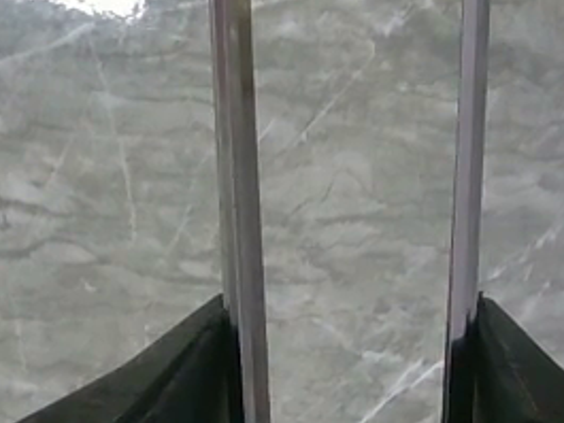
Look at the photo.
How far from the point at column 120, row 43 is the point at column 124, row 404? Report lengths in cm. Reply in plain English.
The estimated distance from the point at column 120, row 43 to the point at column 124, row 404 is 15.9 centimeters.
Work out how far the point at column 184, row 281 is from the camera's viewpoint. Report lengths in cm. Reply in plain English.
The depth at the point at column 184, row 281 is 27.5 centimeters.
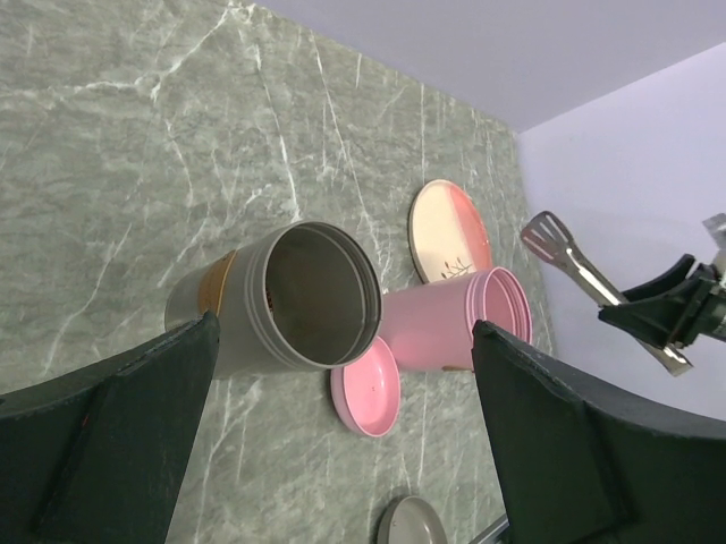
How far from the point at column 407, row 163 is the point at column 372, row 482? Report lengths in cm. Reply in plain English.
The estimated distance from the point at column 407, row 163 to the point at column 372, row 482 is 44.3 centimeters.
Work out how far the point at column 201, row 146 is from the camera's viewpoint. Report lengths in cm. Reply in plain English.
The depth at the point at column 201, row 146 is 43.3 centimeters.
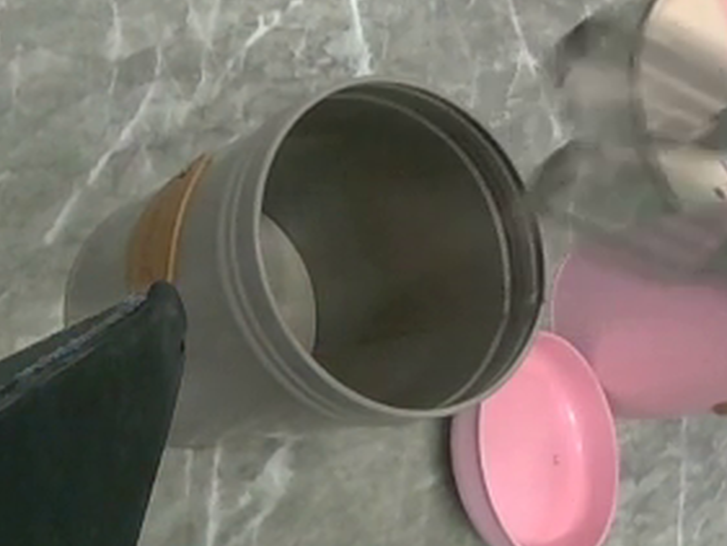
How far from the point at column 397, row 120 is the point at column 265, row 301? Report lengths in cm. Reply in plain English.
The estimated distance from the point at column 397, row 120 to the point at column 265, row 301 is 8.2 centimeters.
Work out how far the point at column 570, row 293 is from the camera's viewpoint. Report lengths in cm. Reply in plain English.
The depth at the point at column 570, row 293 is 53.2 centimeters.
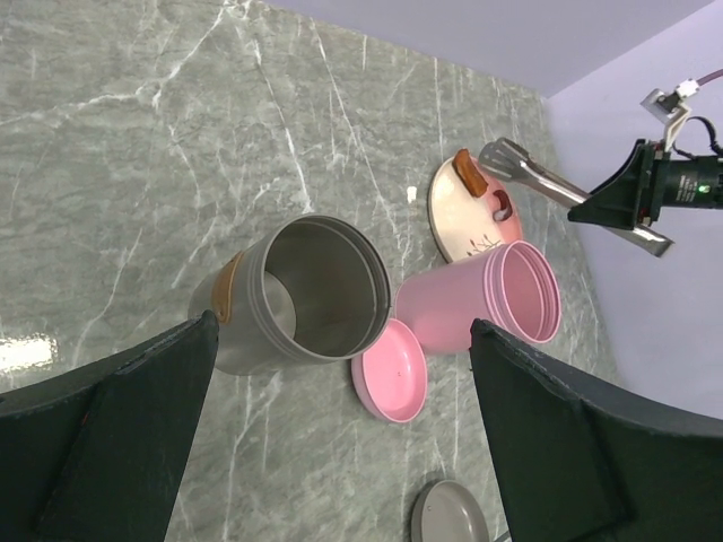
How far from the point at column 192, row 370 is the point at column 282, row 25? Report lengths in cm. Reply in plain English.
The estimated distance from the point at column 192, row 370 to the point at column 282, row 25 is 53.2 centimeters.
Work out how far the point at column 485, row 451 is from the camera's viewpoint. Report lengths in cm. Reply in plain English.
The depth at the point at column 485, row 451 is 57.7 centimeters.
